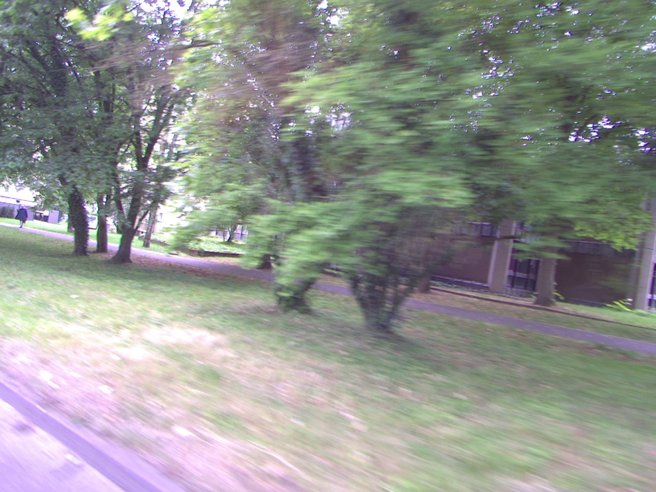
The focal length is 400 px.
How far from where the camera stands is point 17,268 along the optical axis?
10.1 meters

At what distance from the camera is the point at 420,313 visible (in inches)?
435

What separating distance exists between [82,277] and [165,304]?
368 centimetres

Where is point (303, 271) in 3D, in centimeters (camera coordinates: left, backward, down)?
(27, -458, 27)

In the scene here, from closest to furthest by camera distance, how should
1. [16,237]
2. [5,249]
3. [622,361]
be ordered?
[622,361], [5,249], [16,237]

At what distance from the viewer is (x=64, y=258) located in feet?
49.4

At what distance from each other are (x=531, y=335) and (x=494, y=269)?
11520 mm

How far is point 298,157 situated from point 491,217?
8.35m

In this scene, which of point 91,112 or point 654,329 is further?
point 654,329

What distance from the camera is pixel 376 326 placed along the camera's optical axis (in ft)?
24.2

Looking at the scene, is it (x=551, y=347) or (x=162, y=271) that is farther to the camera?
(x=162, y=271)

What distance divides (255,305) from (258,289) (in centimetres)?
314

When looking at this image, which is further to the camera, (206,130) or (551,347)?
(551,347)

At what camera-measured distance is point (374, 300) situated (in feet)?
23.7

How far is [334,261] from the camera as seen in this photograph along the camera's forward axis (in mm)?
4244

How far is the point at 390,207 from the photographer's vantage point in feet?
15.9

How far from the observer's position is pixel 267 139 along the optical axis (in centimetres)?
484

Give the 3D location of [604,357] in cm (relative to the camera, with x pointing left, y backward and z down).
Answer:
(-567, -795, 221)

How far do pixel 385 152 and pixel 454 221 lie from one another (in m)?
1.08

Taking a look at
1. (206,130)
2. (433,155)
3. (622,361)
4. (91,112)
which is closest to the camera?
(433,155)

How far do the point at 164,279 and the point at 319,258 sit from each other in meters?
9.82

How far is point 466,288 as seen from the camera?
21.4m

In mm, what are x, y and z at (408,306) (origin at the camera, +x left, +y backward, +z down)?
(-2400, -11880, 1733)
